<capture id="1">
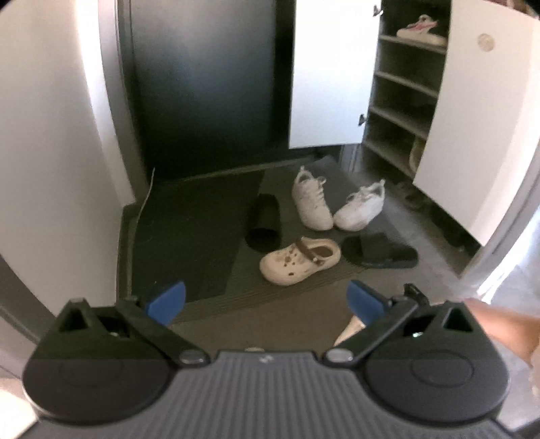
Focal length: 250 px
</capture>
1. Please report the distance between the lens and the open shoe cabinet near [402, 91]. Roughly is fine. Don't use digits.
ninety-six centimetres
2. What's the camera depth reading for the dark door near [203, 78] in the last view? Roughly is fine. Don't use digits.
eighty-eight centimetres
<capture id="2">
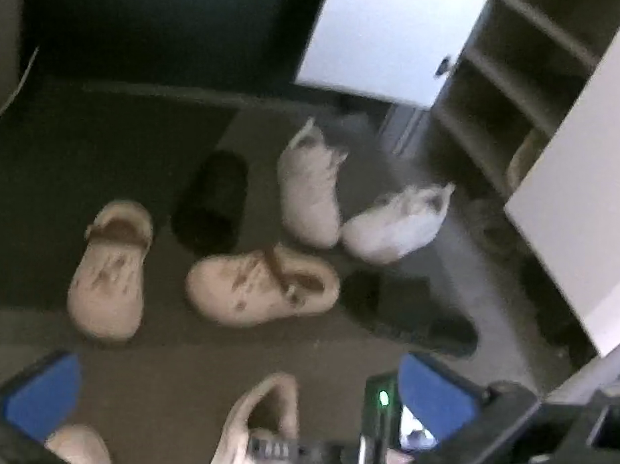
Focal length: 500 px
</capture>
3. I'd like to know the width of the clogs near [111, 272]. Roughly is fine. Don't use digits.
ten centimetres
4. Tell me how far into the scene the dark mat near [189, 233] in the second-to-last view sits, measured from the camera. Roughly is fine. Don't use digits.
eighty-six centimetres
